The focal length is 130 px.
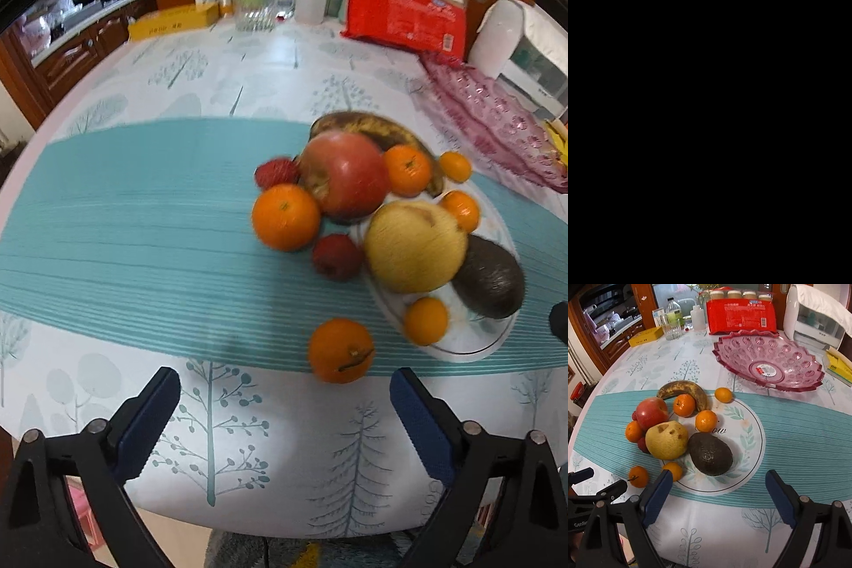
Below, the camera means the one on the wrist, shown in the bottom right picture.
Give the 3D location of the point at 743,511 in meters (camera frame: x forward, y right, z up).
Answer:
(0.174, 0.051, -0.134)

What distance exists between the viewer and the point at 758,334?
0.324 m

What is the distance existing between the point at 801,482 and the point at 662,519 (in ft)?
0.830

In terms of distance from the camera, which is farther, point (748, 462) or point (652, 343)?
point (652, 343)

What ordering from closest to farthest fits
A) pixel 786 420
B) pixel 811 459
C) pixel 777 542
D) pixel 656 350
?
pixel 777 542 → pixel 811 459 → pixel 786 420 → pixel 656 350

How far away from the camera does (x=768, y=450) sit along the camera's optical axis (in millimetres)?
218

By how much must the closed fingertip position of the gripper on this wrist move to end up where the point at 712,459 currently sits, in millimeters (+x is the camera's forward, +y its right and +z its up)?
(50, -7, -1)

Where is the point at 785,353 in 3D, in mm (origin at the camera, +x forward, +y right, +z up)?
(311, 221, 224)

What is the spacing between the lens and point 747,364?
32.9cm

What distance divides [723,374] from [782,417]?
0.586ft

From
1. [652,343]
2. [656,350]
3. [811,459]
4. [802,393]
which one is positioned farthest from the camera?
[652,343]

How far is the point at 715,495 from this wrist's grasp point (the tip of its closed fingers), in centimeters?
9.4

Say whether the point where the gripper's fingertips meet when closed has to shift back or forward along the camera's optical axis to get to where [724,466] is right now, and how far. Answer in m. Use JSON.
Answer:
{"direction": "forward", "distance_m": 0.050}

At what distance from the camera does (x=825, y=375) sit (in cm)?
30.0

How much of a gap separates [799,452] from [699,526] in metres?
0.221

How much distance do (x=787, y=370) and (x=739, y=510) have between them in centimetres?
36.0

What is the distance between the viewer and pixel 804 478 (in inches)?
7.14

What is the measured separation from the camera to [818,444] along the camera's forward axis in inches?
8.09

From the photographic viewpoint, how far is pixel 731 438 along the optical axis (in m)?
0.237

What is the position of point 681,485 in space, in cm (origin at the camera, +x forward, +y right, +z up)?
(20.7, -5.0, -9.9)

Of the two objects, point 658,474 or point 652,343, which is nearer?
point 658,474

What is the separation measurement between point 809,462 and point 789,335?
49.8 centimetres

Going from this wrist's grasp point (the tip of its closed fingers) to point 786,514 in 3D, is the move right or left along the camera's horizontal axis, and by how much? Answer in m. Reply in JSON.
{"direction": "right", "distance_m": 0.041}

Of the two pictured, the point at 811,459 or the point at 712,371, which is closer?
the point at 811,459

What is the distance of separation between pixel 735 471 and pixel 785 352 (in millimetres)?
367

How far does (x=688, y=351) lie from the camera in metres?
0.403

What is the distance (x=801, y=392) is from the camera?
0.888 feet
